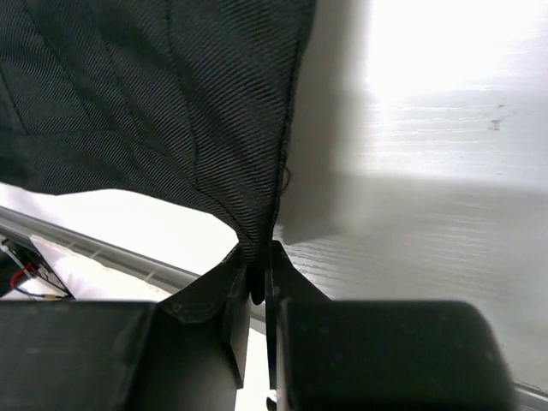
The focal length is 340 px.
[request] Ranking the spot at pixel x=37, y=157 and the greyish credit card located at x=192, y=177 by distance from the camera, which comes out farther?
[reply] Not in frame.
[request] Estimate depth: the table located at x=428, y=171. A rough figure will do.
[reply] Approx. 9 centimeters.
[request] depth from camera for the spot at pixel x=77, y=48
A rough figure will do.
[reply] Approx. 15 centimeters.
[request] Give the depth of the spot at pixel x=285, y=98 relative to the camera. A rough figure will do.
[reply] Approx. 10 centimeters.
